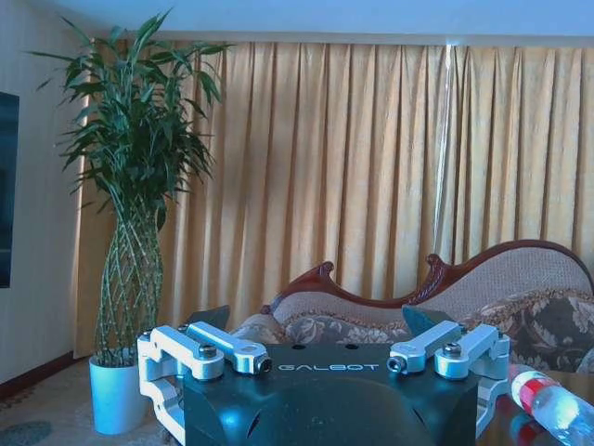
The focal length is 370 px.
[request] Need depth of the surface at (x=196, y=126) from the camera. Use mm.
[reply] Roughly 2572 mm.
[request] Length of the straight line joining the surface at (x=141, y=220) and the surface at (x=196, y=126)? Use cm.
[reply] That's roughly 95.5 cm.
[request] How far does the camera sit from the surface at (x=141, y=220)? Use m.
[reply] 1.904 m or so.
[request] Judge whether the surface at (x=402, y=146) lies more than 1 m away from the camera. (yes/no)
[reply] Yes
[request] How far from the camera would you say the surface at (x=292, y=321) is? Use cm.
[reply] Close to 172.9 cm.
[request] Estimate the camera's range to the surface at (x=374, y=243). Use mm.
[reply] Estimated at 2490 mm.
